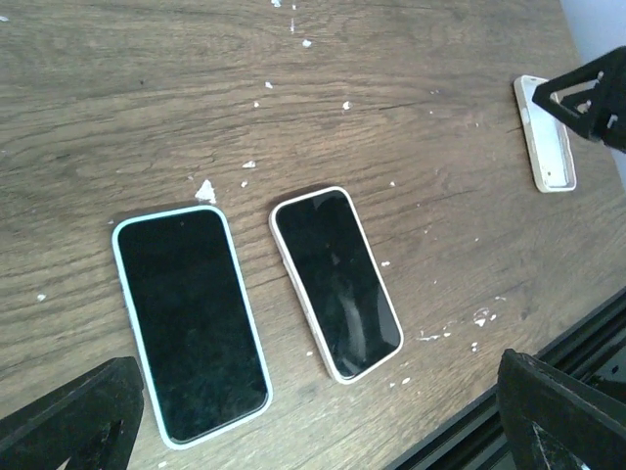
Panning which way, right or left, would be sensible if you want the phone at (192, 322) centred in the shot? left
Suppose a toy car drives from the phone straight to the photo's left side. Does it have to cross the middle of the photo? no
